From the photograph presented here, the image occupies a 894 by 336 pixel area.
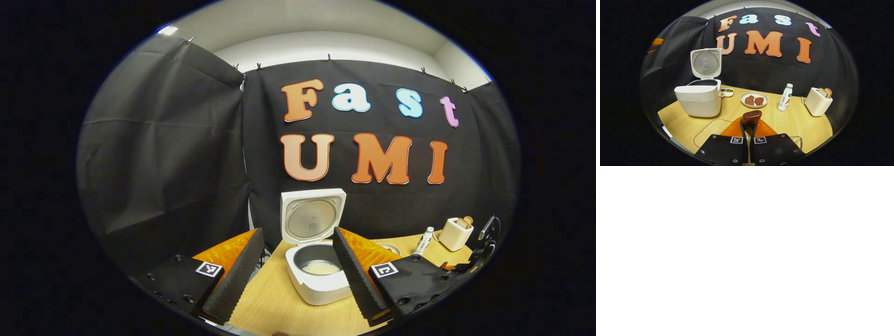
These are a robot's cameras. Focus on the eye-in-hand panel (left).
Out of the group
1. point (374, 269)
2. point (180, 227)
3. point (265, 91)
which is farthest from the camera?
point (265, 91)

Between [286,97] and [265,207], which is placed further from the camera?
[265,207]

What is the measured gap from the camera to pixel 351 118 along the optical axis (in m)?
0.80

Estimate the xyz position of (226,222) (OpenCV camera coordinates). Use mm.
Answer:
(-428, 359, 776)

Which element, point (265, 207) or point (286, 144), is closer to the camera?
point (286, 144)

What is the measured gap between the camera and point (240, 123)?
963mm

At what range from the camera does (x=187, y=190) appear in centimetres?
54.0

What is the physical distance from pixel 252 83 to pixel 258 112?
0.31 metres

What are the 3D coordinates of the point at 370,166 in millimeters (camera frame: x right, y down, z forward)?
(420, -23, 792)

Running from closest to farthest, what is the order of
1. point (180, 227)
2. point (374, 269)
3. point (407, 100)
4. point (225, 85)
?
1. point (374, 269)
2. point (180, 227)
3. point (407, 100)
4. point (225, 85)

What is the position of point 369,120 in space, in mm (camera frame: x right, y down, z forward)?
(426, -335, 769)

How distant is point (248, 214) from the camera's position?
102.5 cm

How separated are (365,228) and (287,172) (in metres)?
0.66

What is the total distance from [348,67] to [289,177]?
959 millimetres

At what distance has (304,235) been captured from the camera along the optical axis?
1.737ft

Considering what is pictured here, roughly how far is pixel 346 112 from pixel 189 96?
886mm

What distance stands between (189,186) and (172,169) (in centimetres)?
13.1

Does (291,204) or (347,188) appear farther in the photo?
(347,188)

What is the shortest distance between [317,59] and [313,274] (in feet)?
4.57

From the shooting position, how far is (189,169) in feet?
1.85

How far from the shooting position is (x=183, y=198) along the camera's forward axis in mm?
508

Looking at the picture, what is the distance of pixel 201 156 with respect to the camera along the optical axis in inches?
25.03

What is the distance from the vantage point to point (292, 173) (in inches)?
36.94
